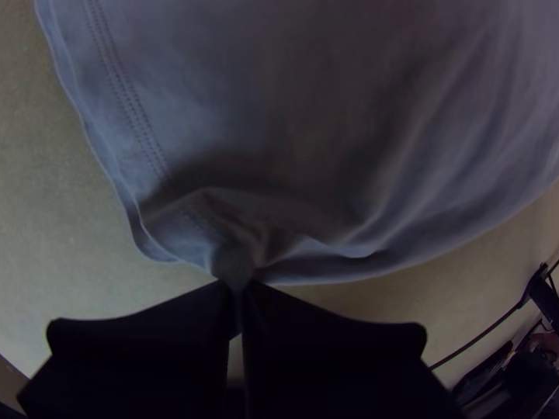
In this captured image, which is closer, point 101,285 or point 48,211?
point 48,211

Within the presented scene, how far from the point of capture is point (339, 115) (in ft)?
0.29

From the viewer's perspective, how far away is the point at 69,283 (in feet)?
0.35

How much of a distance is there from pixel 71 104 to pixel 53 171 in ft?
0.10

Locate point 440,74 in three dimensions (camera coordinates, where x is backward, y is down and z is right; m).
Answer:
(-0.084, -0.054, 0.068)

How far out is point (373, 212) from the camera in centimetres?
10.4

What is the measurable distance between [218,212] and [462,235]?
12.5 centimetres

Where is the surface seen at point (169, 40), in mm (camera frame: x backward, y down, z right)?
(-69, -56, -33)

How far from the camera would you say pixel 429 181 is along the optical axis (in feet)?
0.34

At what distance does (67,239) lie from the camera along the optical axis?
0.316 feet

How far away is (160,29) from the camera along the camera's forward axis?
67 millimetres

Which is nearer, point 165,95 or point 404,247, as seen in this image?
point 165,95

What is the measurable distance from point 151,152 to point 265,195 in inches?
1.70

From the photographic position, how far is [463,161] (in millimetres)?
101

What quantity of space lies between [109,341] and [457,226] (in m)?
0.15

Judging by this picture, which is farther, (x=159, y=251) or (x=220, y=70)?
(x=159, y=251)

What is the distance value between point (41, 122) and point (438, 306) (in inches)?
9.88

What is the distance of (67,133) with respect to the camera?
0.253 ft

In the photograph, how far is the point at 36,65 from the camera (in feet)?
0.20

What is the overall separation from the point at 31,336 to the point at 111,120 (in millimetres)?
197

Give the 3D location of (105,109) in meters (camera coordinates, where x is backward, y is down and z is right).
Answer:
(-0.072, -0.035, -0.057)
